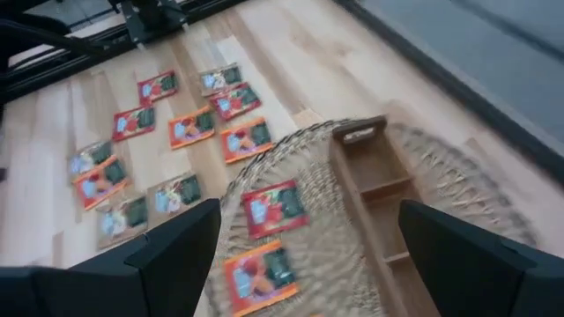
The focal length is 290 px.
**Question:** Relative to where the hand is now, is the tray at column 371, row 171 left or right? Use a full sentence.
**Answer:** Compared with the jaws, the tray at column 371, row 171 is off to the right.

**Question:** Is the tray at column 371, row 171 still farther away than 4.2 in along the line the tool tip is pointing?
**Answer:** Yes

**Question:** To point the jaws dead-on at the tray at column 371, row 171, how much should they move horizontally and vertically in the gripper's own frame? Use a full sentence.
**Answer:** In the tool frame, pointing the fingers straight at the tray at column 371, row 171 calls for a shift of 4.0 in right and 3.4 in down.

